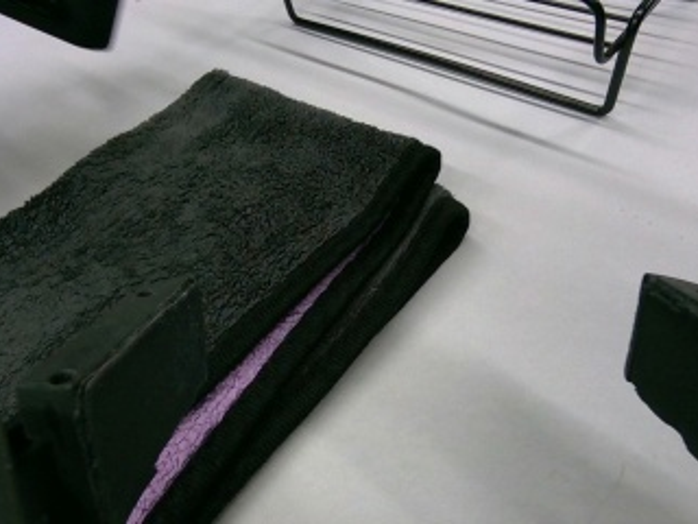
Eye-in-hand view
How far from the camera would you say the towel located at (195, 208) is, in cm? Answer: 18
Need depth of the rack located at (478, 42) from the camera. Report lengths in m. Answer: 0.25
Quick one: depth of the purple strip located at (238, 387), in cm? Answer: 14
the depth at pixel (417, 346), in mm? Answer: 151
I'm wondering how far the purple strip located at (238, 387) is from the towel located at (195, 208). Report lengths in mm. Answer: 74
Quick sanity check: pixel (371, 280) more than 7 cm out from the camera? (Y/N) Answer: Y.
